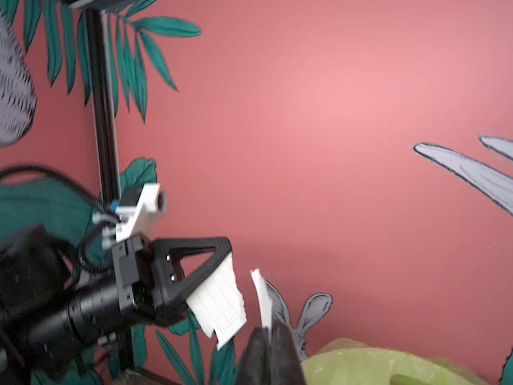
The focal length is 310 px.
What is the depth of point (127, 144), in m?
0.865
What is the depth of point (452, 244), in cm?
51.1
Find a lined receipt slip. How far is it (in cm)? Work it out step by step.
Position in the image: (216, 304)
Endpoints: (204, 281), (246, 322)
Apparent span = sqrt((246 - 204)**2 + (322 - 281)**2) = 59 px
Real span ~ 5.5 cm
Depth = focal length * real span / apparent span = 310 * 5.5 / 59 = 28.9 cm
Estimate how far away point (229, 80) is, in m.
0.699
